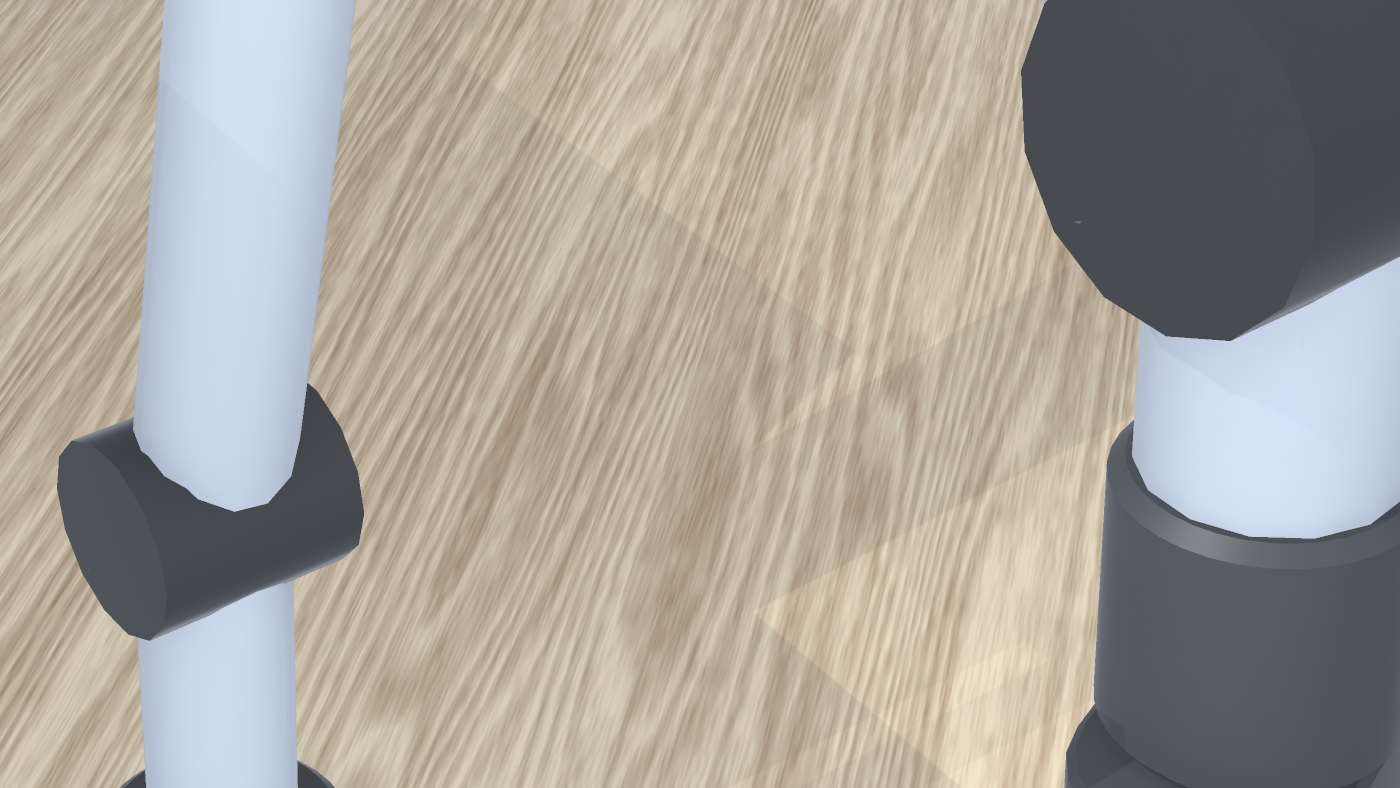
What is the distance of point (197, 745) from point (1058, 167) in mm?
496

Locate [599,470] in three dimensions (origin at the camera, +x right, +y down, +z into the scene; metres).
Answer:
(-0.039, 0.030, 1.181)

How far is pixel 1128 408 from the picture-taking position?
1238mm

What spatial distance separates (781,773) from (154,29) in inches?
23.02

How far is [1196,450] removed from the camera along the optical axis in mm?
494

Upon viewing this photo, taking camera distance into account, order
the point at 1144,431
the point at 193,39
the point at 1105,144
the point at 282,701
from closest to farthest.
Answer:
1. the point at 1105,144
2. the point at 1144,431
3. the point at 193,39
4. the point at 282,701

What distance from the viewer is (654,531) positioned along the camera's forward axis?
1151 millimetres

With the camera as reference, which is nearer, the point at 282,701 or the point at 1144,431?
the point at 1144,431

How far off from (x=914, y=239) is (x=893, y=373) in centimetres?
10.6

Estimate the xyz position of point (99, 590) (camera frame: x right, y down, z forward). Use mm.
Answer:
(-176, 58, 884)

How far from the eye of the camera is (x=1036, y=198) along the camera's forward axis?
4.495 ft

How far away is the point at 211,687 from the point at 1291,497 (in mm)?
474

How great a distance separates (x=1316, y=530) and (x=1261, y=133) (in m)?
0.083

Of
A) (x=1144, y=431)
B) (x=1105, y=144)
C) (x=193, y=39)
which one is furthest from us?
(x=193, y=39)

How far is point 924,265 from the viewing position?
131.8cm

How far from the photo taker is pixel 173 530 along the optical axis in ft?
2.767

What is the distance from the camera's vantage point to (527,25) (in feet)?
4.837

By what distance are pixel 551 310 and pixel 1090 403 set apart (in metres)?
0.229

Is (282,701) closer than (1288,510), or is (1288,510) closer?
(1288,510)

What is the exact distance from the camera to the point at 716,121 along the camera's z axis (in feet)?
4.623

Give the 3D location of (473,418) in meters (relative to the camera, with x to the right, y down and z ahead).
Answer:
(-0.091, 0.010, 1.204)

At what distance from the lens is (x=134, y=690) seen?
1.059 metres
